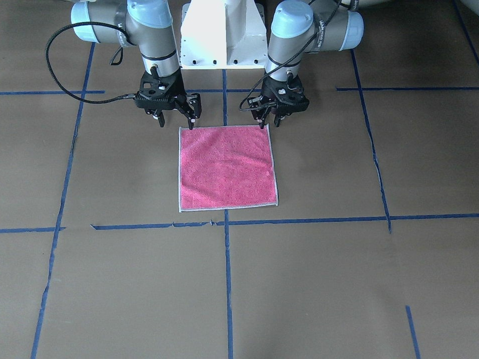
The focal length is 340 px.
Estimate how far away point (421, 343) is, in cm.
74.1
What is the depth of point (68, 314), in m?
0.74
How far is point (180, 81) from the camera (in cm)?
77.5
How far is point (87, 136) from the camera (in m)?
0.92
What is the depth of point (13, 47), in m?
1.02
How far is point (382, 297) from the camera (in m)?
0.78
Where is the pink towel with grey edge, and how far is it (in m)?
(221, 167), 0.888 m
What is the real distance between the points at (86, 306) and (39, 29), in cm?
86.0
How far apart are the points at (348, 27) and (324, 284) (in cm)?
55.6
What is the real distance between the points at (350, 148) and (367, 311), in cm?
41.4
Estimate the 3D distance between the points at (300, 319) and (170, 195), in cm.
41.9
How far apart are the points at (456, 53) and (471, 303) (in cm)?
77.2
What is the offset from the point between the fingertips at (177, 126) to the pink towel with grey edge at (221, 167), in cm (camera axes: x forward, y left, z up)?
-1.4, -11.6, -10.6
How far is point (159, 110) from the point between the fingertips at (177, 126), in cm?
7.6
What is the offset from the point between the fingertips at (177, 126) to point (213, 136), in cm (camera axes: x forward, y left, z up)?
2.0, -9.1, -2.3
